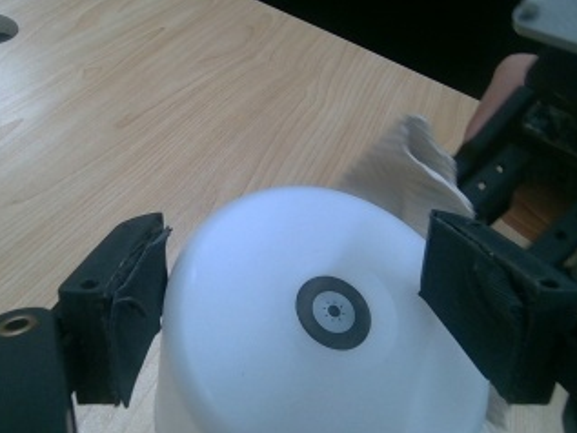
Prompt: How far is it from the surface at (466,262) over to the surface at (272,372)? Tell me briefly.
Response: About 1.8 inches apart.

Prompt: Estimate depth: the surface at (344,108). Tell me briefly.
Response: Maybe 14.5 inches.

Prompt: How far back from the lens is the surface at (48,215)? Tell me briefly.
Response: Around 8.6 inches.

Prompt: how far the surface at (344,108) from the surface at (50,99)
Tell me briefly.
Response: ~9.7 inches

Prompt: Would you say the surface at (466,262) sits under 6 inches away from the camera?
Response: yep

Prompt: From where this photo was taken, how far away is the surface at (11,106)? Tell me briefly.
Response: Somewhere near 10.3 inches.

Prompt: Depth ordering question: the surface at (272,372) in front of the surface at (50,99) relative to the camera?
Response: yep

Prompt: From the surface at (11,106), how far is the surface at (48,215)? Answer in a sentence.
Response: That's roughly 4.1 inches.

